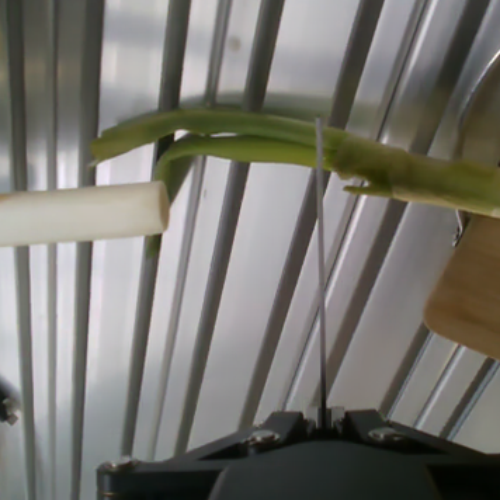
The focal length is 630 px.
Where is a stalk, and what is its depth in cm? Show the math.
Position in the image: (117, 211)
Edge pixels: (23, 192), (26, 243)
Apparent size = √((26 - 23)² + (243 - 192)²) = 51 px
True size ≈ 1.7 cm
Depth = focal length · true size / apparent size = 630 · 1.7 / 51 = 21.0 cm
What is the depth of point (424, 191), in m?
0.264
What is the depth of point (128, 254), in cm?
35.5
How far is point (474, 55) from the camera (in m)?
0.254
